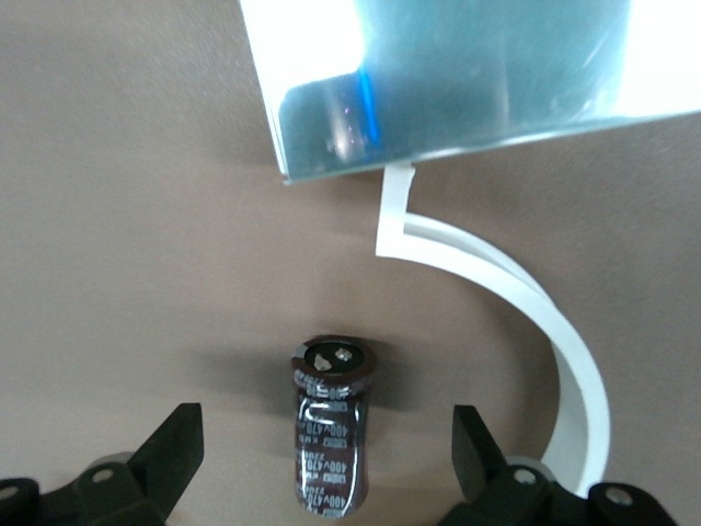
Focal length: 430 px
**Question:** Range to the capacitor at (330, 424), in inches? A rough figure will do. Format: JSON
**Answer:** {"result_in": 6}

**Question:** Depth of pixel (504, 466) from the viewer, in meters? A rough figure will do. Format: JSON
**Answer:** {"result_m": 0.11}

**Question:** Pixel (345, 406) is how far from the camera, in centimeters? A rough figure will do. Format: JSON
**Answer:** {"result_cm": 14}

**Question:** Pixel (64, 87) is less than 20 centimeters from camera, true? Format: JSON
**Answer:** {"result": true}

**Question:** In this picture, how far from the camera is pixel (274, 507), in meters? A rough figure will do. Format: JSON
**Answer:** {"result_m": 0.20}

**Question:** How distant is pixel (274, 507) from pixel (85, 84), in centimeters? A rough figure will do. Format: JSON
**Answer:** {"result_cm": 19}

